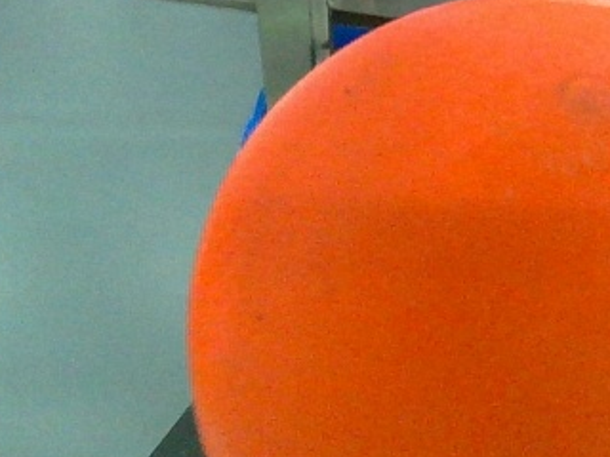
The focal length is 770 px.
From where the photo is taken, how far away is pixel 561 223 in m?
0.06

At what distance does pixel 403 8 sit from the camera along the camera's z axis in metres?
0.70

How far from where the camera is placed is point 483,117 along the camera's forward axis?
0.217ft

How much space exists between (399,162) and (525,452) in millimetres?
26

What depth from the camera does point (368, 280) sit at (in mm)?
65

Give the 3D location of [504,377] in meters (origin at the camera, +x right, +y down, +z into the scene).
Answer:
(0.016, 0.012, 0.061)

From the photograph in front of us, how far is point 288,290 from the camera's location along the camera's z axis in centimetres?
6.8

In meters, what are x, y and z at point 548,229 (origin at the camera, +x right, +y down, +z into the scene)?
(0.020, 0.000, 0.062)

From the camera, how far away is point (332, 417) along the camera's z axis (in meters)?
0.06

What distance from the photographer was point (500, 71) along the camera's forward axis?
0.07 m

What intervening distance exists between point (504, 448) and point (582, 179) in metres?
0.02

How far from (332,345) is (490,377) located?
0.01 meters

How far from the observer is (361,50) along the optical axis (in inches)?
2.92

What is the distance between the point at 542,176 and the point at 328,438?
0.03m

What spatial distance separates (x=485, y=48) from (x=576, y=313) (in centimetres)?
2.6

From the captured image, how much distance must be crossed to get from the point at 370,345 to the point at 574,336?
1.7 centimetres

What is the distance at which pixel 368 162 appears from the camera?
6.8 cm

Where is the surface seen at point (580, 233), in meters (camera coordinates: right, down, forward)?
(0.023, 0.000, 0.062)
